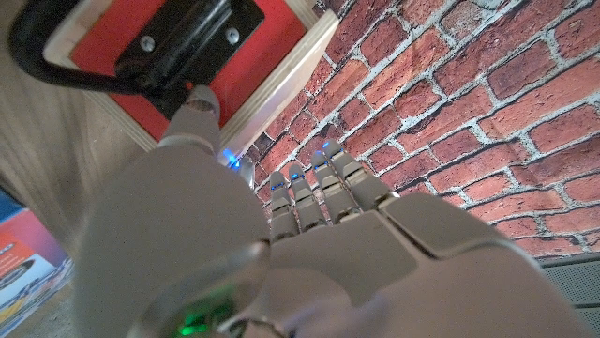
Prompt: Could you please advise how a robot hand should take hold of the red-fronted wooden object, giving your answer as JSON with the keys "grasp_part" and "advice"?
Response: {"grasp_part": "handle", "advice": "Curl the fingers around the handle and pull gently and steadily, keeping the hand clear of the wooden edges."}

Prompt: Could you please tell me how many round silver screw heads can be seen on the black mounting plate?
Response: Two screw heads.

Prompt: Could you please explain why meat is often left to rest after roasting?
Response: Resting helps the meat hold on to its juices when it is sliced.

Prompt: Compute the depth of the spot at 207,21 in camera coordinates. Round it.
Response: 4 inches.

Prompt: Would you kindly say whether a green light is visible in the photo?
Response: Yes, it is.

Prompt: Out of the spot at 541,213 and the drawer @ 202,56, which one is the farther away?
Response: The spot at 541,213.

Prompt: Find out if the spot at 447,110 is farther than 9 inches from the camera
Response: Yes.

